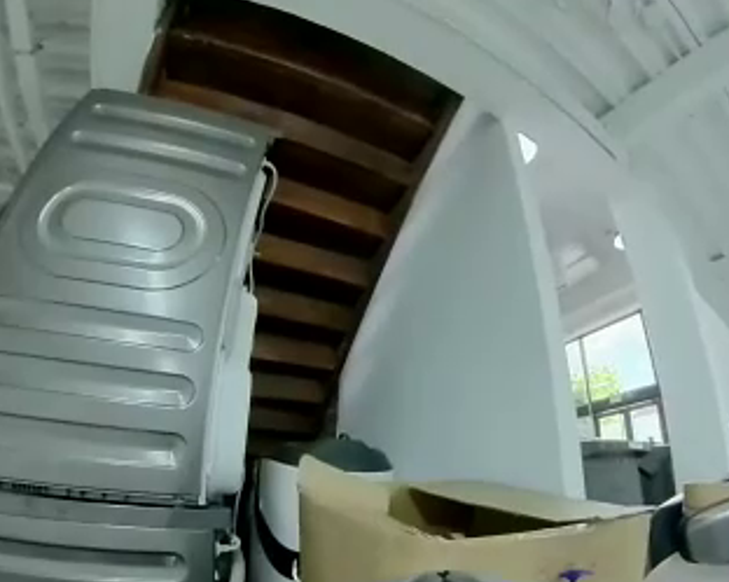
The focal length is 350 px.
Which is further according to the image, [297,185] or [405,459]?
[297,185]

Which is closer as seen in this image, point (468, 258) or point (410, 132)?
point (468, 258)

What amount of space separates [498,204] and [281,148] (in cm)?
91.1

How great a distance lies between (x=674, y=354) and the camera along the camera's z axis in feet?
3.839

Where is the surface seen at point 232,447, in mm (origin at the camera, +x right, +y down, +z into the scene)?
(-250, 268, 591)

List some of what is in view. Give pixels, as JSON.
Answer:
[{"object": "cardboard box", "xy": [463, 534]}]

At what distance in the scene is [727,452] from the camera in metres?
0.808

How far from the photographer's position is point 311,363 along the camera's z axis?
2.001m

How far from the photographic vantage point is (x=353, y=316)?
6.520 feet

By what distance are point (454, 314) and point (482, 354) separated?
10.37 inches

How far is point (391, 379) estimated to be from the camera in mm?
1725

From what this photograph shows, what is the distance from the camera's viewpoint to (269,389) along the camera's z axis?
2.048 meters

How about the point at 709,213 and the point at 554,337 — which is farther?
the point at 709,213

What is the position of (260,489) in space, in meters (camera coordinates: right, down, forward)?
(-0.411, 0.698, 1.152)

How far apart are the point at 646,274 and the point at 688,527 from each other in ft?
5.945

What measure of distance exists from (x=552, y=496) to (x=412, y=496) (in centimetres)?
37.8

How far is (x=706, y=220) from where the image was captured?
1.949 m

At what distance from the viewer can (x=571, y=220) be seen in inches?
105.01
